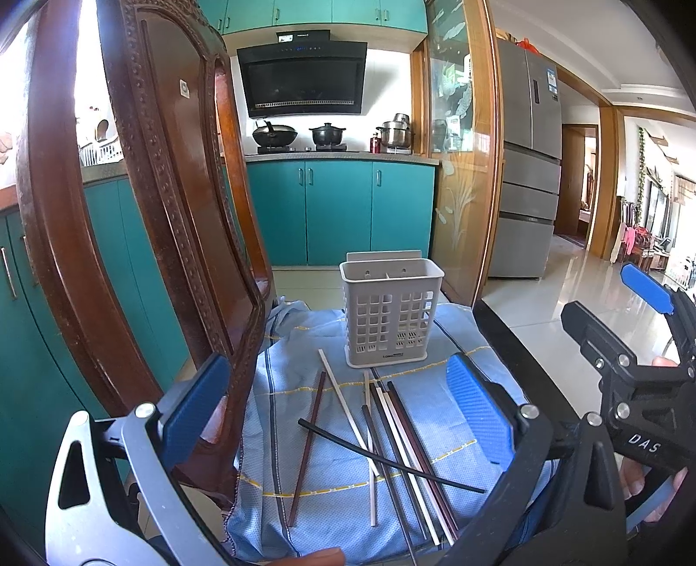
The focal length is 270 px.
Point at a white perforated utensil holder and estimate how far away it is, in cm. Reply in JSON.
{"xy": [390, 313], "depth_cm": 37.5}
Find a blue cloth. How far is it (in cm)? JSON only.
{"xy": [330, 474], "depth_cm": 24.4}
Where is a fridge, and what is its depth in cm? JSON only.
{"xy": [527, 173], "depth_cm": 140.4}
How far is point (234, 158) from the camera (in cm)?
39.1
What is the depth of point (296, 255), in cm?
177.9
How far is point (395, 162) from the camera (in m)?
1.543
